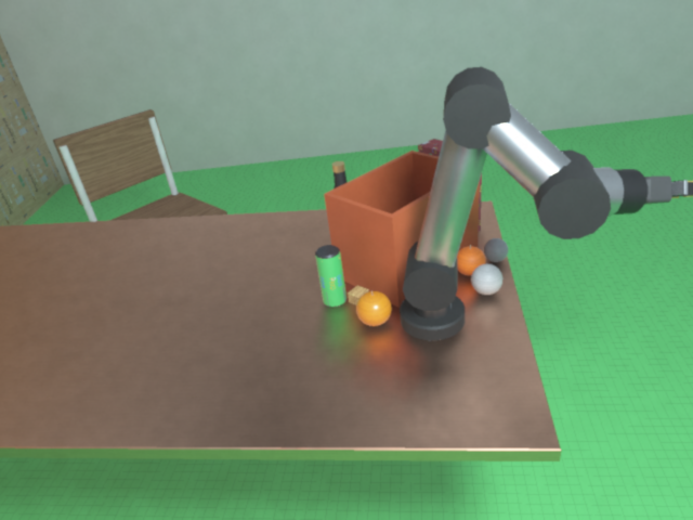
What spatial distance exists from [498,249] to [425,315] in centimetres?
29.2

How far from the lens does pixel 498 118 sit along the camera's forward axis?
800 millimetres

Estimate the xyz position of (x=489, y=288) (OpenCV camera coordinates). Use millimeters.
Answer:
(305, 61, 1116)

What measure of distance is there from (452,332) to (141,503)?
1.194 m

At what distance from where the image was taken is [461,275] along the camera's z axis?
4.017ft

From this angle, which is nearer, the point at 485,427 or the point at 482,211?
the point at 485,427

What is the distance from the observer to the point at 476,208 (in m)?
1.250

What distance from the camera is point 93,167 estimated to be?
219.8 centimetres

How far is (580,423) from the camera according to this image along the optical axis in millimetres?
1693

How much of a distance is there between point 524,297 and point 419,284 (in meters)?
1.442

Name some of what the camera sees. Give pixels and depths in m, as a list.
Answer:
- can (330, 275): 1.130 m
- ball (496, 249): 1.220 m

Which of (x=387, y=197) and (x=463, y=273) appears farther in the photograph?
(x=387, y=197)

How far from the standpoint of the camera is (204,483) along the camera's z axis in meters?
1.676

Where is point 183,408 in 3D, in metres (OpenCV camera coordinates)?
(-0.294, 0.270, 0.971)

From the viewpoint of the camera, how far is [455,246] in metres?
0.963

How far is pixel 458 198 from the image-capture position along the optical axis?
901mm

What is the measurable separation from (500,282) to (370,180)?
377 mm

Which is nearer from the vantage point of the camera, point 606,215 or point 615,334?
point 606,215
